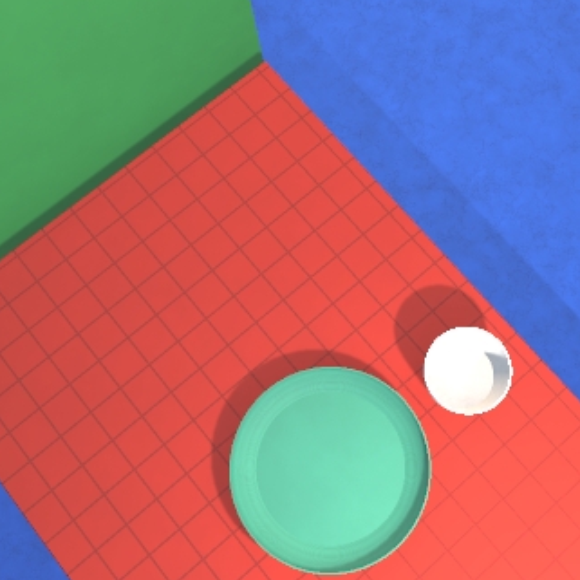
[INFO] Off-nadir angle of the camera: 14 deg
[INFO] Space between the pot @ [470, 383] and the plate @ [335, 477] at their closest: 2.9 cm
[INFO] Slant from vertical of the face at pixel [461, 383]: 90 deg
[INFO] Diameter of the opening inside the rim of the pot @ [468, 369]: 9.8 cm
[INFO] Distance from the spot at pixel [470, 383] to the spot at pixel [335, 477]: 20.5 cm
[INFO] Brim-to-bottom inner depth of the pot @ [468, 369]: 5.6 cm
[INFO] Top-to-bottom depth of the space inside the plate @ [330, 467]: 2.4 cm
